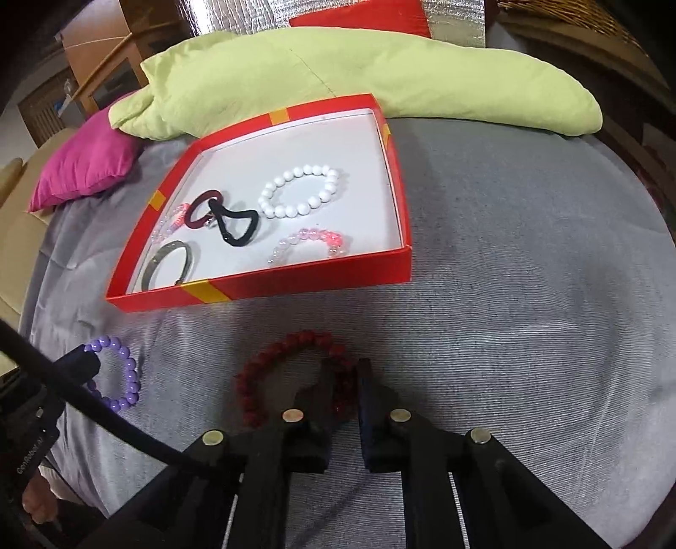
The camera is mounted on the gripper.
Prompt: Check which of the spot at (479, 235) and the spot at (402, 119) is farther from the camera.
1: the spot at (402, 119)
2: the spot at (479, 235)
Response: 1

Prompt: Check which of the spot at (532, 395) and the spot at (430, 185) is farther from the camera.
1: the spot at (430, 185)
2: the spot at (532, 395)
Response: 1

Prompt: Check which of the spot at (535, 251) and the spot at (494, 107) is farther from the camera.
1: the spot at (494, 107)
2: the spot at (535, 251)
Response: 1

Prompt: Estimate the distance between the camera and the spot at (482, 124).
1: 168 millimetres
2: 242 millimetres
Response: 2

